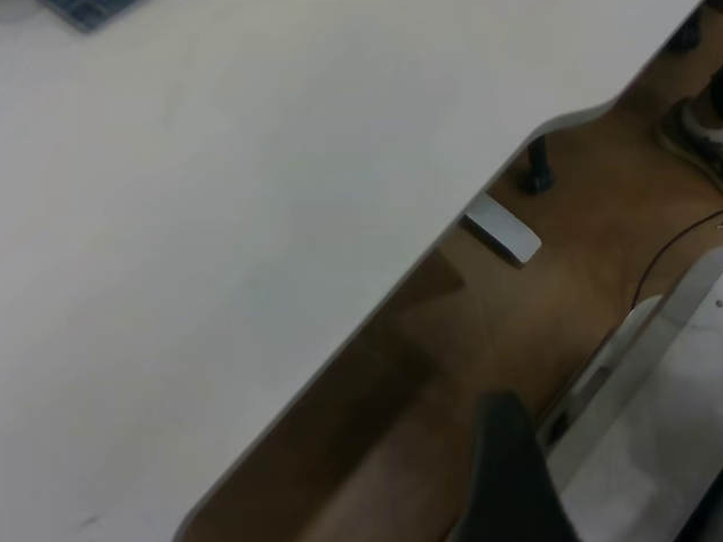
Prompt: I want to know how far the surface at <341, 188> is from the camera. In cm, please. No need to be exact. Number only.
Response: 42

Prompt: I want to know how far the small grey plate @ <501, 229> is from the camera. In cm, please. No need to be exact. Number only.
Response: 116

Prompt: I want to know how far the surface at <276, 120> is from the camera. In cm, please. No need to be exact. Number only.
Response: 43

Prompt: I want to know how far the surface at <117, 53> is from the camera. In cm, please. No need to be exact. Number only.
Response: 45

